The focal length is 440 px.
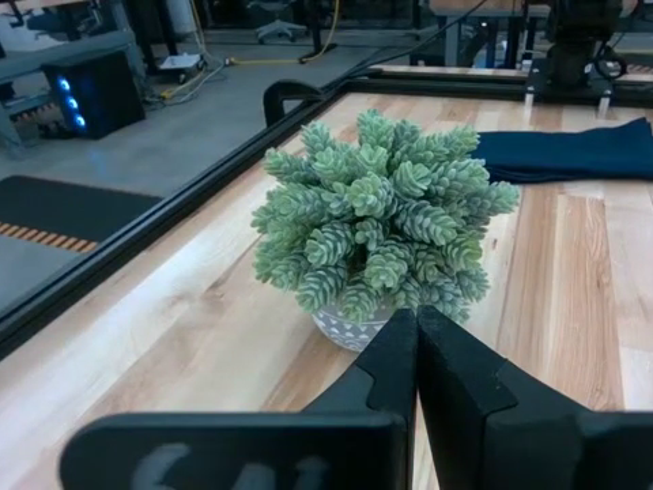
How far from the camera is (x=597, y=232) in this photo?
36.8cm

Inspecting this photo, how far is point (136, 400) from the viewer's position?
28.4 centimetres

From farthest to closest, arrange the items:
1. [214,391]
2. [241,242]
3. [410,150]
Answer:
1. [241,242]
2. [214,391]
3. [410,150]

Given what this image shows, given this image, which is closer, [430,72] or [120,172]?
[430,72]

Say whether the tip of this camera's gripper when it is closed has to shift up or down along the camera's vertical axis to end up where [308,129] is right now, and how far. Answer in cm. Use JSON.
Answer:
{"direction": "up", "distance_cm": 8.4}

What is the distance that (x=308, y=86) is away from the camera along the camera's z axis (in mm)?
676

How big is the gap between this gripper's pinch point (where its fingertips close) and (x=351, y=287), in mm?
117

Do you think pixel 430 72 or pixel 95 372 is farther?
pixel 430 72

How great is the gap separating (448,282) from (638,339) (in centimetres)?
15.3

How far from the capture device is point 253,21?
14.826ft

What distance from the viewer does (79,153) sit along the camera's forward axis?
2.63 m

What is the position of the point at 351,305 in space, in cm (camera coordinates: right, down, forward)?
(1.3, 3.0, 21.8)

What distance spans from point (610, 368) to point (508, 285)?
3.64 inches

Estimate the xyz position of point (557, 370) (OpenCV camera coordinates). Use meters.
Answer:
(0.144, 0.079, 0.260)

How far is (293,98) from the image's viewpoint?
689mm

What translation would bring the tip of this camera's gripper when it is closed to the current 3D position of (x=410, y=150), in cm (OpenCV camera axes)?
(2.3, -7.0, 12.2)

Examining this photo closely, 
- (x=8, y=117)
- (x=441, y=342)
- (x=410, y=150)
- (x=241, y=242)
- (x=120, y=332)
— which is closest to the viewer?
(x=441, y=342)

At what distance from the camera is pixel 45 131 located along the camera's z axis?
286.5cm

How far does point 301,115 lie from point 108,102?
8.493 feet

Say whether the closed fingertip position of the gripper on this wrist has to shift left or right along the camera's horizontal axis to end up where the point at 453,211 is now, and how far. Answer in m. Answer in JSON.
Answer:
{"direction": "right", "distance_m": 0.045}

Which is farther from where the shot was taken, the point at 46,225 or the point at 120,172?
the point at 120,172

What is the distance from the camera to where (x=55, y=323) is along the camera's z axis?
0.35 metres

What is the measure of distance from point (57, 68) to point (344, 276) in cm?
290.7

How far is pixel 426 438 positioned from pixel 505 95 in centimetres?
59.8

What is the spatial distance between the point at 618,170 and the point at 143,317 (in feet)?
1.53

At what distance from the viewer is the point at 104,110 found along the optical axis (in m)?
2.80

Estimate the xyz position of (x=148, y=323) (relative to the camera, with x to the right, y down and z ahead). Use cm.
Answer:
(-13.1, 5.8, 34.2)
